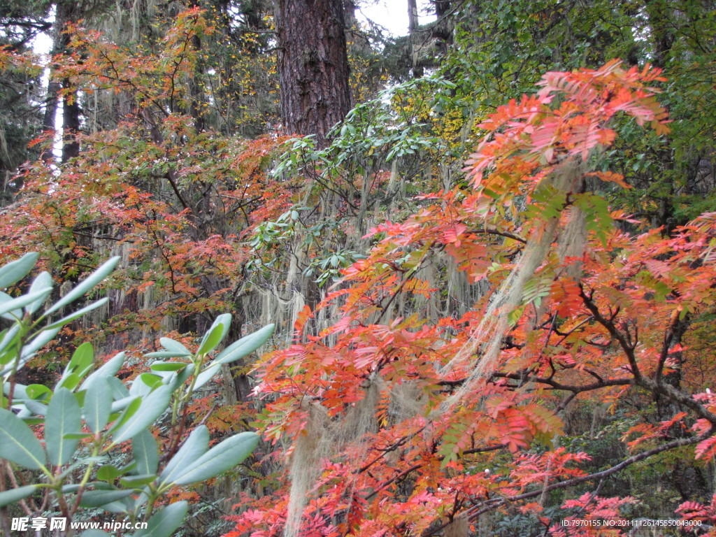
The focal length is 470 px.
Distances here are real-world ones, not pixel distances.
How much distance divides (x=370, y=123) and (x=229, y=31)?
6.16 metres

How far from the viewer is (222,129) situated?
331 inches

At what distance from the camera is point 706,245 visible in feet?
6.28

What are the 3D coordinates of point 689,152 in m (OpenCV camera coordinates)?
(2.77, -0.97, 3.90)

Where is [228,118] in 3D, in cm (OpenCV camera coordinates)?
(-219, -254, 789)

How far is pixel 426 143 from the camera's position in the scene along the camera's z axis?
2.55 meters

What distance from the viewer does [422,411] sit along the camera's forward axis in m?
1.46

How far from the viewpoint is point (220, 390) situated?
4.64m

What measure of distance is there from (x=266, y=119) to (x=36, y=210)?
17.4ft

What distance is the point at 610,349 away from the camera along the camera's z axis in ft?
8.65

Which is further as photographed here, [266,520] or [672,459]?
[672,459]

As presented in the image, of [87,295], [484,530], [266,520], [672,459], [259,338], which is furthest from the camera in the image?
[87,295]

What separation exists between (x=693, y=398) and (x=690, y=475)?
4.28m

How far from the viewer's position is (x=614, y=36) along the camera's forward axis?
14.9 ft

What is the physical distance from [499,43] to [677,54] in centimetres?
140

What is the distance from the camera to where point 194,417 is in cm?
446

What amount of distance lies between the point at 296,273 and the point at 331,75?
181cm

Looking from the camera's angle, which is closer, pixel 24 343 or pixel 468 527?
pixel 24 343

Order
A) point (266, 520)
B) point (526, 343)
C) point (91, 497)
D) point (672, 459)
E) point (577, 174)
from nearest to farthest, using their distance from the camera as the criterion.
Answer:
point (91, 497) < point (577, 174) < point (526, 343) < point (266, 520) < point (672, 459)

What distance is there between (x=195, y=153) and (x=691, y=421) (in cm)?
570

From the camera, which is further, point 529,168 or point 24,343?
point 529,168

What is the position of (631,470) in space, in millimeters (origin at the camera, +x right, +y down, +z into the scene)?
(2585, 1917, 4406)

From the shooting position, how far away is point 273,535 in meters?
2.01
